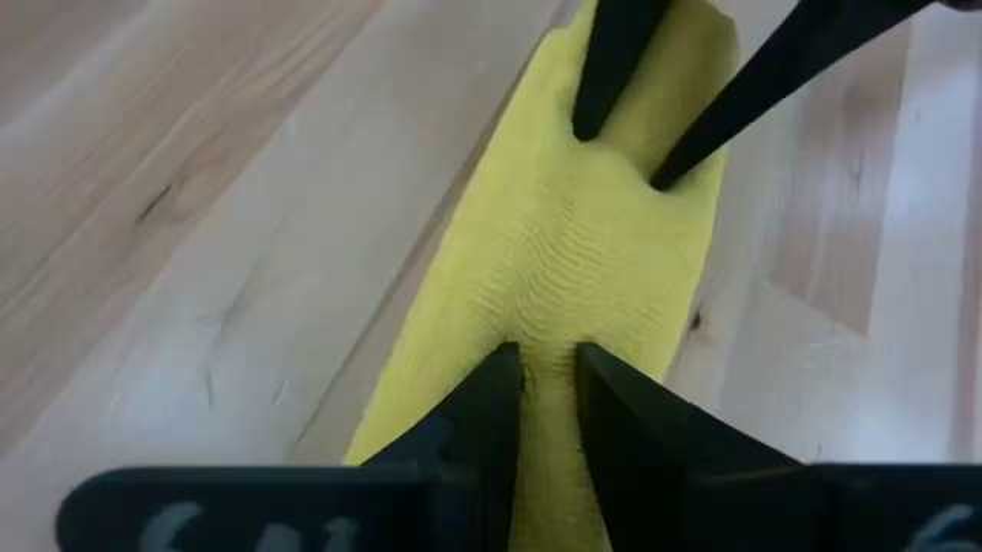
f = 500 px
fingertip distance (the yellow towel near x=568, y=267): 24 mm.
